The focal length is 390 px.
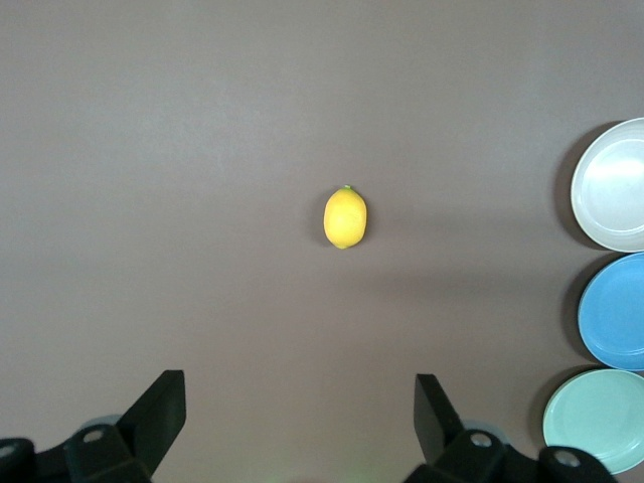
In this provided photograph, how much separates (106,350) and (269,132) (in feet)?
1.516

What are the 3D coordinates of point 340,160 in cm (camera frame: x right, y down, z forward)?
(2.4, -13.1, 59.8)

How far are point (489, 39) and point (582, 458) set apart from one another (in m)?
0.611

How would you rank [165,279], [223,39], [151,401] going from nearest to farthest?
[151,401], [223,39], [165,279]

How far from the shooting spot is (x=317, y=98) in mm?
581

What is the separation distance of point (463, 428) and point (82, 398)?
0.766 m

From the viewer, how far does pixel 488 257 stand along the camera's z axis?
24.47 inches

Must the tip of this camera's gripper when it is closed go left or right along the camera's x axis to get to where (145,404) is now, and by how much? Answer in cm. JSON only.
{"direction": "left", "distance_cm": 4.6}

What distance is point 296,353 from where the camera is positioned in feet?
2.160

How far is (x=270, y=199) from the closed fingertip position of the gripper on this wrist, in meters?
0.472

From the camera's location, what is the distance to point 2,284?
0.644m

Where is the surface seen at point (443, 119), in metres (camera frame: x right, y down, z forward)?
(0.177, -0.190, 0.584)

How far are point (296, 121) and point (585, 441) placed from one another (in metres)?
0.723

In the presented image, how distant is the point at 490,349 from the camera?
651 millimetres

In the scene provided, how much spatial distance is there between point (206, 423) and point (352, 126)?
56.3 centimetres

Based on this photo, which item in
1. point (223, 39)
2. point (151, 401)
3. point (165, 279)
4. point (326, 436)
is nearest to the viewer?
point (151, 401)

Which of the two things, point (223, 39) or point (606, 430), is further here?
point (606, 430)

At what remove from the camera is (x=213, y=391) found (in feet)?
2.212

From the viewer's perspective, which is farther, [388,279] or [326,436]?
[326,436]

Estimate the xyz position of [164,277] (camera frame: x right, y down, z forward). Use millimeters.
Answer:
(-263, 51, 637)

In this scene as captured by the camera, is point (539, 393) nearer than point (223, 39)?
No

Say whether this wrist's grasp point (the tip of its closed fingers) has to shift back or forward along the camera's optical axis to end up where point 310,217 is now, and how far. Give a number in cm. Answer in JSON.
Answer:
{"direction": "forward", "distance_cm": 45.1}

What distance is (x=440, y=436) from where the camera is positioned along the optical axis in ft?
0.383

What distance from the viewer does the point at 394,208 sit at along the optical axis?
61.1cm

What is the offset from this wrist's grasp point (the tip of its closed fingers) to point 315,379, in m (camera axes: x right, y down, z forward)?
(-0.006, 0.167, 0.502)

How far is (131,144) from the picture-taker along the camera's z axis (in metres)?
0.598

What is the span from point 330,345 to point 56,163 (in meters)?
0.524
